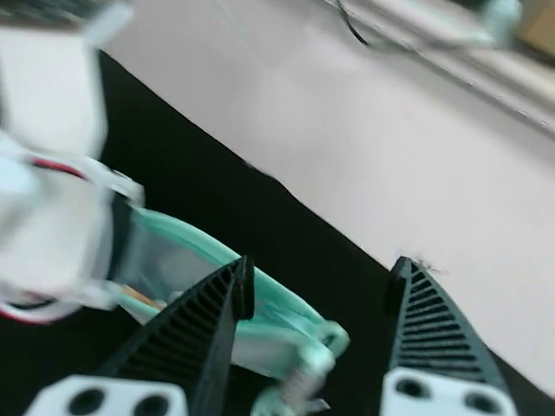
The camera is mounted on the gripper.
which one is more distant the point at <401, 385> or the point at <506, 60>
the point at <506, 60>
which one is more distant the point at <511, 45> or the point at <407, 382>
the point at <511, 45>
If you measured straight from the point at <506, 60> to the point at <401, 385> with a ruler, what would you get, in centimeters?
24.7 centimetres
How far is the point at <407, 382> away from the point at <511, 45>, in centimeters?
26.2 centimetres
